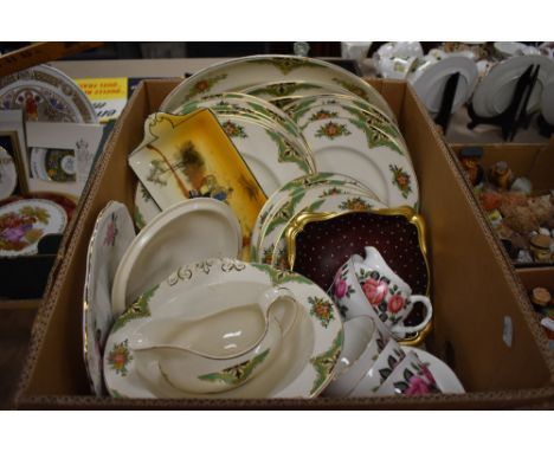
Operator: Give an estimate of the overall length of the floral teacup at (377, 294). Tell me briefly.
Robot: Estimated 12.7 cm.
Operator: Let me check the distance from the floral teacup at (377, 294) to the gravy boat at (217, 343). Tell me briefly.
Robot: Straight line: 20.5 cm.
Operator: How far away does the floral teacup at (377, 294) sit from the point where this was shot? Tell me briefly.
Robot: About 90.3 cm from the camera.
